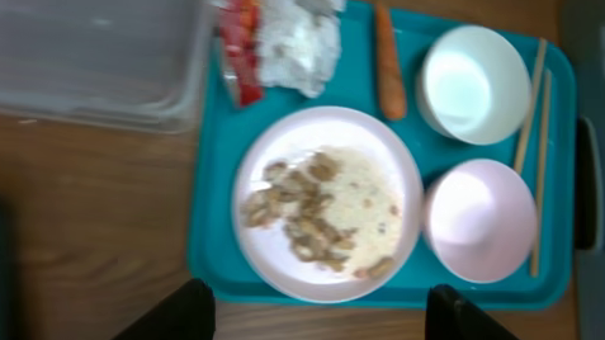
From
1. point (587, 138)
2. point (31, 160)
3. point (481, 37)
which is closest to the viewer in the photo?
point (31, 160)

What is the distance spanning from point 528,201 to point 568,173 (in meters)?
0.10

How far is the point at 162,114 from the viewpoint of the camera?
382 mm

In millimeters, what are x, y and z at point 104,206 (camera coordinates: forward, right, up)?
(376, -176, -32)

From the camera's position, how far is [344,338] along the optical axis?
41.5 centimetres

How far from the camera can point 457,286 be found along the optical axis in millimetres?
440

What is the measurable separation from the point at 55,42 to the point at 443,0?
0.40 m

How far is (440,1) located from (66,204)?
43.2 cm

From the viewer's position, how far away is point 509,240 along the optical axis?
42.1 cm

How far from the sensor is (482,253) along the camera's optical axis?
425 mm

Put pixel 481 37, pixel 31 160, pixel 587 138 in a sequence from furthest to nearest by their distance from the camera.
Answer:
1. pixel 587 138
2. pixel 481 37
3. pixel 31 160

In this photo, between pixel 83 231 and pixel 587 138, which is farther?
pixel 587 138

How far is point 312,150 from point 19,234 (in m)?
0.27

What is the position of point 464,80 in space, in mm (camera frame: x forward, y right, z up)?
(433, 176, 96)

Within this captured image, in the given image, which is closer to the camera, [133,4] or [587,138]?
[133,4]

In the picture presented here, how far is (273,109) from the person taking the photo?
0.41 metres

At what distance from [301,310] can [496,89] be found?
12.04 inches

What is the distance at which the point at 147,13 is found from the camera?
38.4 centimetres

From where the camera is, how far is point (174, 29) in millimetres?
388

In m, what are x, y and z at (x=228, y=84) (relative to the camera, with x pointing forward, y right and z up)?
(0.367, -0.065, 0.076)

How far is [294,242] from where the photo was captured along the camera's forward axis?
0.40 meters

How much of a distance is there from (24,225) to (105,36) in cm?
17.9

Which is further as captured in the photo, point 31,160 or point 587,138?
point 587,138
